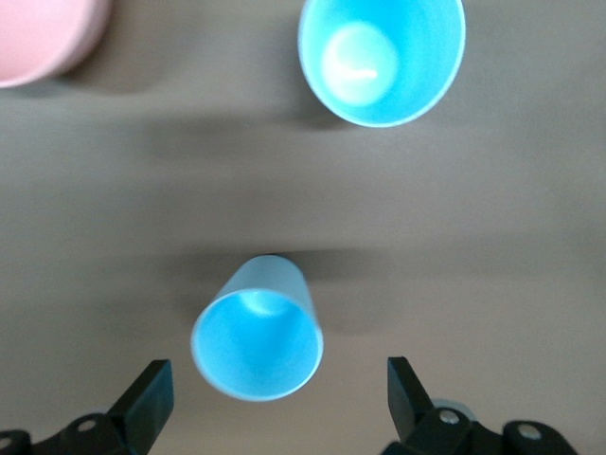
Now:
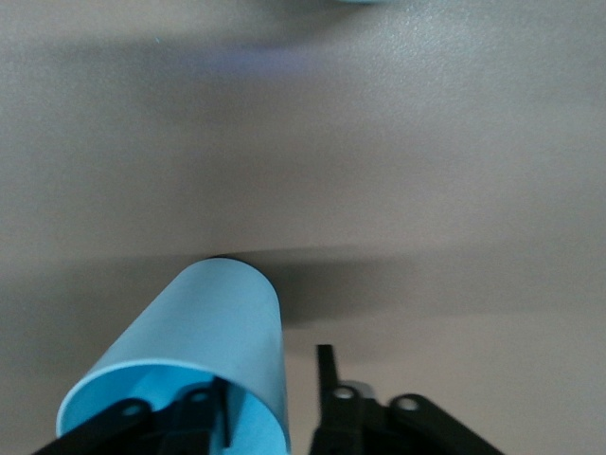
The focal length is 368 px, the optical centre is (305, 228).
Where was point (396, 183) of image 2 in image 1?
[381, 205]
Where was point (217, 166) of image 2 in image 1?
[271, 192]
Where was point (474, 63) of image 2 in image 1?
[424, 137]
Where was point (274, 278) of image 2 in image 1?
[302, 267]
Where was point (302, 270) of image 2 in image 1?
[321, 262]
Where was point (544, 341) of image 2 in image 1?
[484, 316]
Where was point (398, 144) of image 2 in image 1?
[381, 181]
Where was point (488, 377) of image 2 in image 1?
[447, 345]
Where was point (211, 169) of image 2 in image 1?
[267, 194]
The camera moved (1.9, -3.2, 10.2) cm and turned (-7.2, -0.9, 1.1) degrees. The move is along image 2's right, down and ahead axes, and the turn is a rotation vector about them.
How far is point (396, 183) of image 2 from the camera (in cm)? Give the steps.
Match in image 1: (381, 205)
Lens distortion: small
Corrected for the turn = (381, 205) rotated by (7.2, 0.9, -1.1) degrees = (387, 156)
Parallax in y = 156 - 183 = -27 px
Pixels from centre = 156 - 228 = -72 px
Depth = (focal length × move down - pixels from centre × move ahead) / parallax = (368 × (-3.2) - (-72) × 10.2) / (-27) = (-1177.6 - (-734.4)) / (-27) = -443.2 / (-27) = 16.4 cm
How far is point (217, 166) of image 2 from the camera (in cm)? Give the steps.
Match in image 1: (271, 192)
Lens distortion: small
Corrected for the turn = (271, 192) rotated by (7.2, 0.9, -1.1) degrees = (275, 145)
Parallax in x = 275 - 217 = 58 px
Pixels from centre = 275 - 305 = -30 px
Depth = (focal length × move right - pixels from centre × move ahead) / parallax = (368 × 1.9 - (-30) × 10.2) / 58 = (699.2 - (-306)) / 58 = 1005.2 / 58 = 17.3 cm
